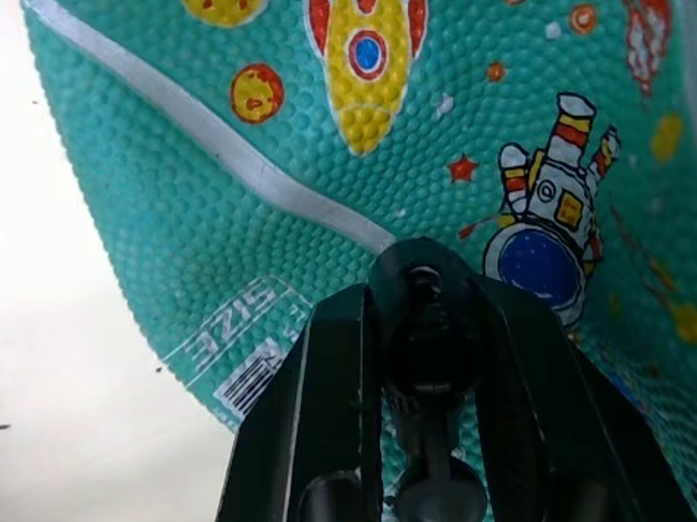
Operator: Let me check the distance from the point at (518, 198) to the point at (455, 182). [cm] Leave out the unit.
Robot: 1.1
Operator: Distance between the point at (587, 47) and the point at (479, 91) please
[cm] Leave out the unit.
Robot: 1.9
Operator: Estimate the camera's range to the point at (479, 91). [cm] Leave out the unit.
Robot: 9.7
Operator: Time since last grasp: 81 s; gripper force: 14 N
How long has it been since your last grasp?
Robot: 81 s
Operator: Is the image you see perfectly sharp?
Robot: No, it's somewhat soft.
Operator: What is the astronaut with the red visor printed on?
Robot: The astronaut's visor is blue, not red, and it is printed on a bumpy green surface.
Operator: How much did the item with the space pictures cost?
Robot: Can't tell from the photo.
